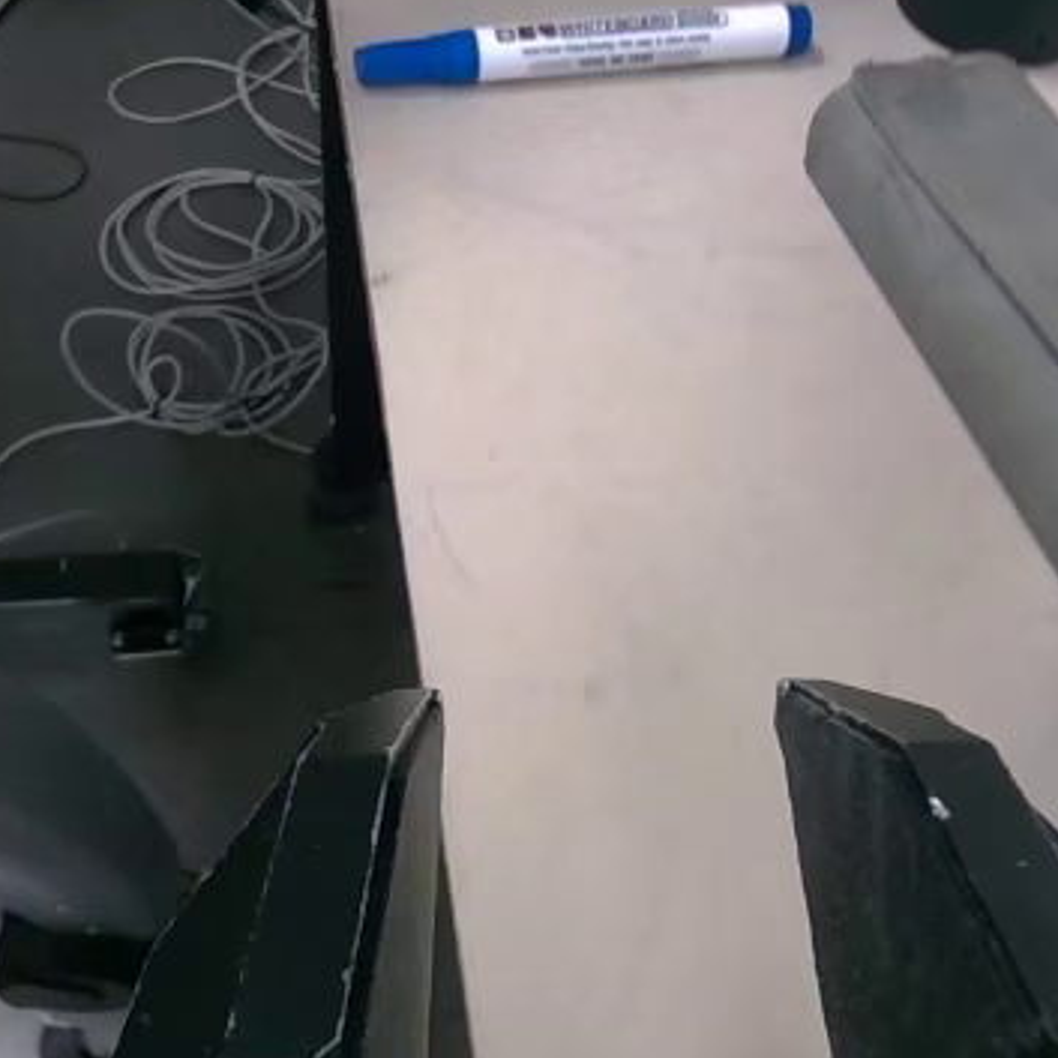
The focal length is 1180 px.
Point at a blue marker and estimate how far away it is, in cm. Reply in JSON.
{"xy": [717, 34], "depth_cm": 28.1}
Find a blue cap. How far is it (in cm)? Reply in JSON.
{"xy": [445, 58], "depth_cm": 26.9}
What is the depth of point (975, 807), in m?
0.072
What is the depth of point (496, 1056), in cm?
16.6
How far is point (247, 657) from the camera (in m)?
0.952
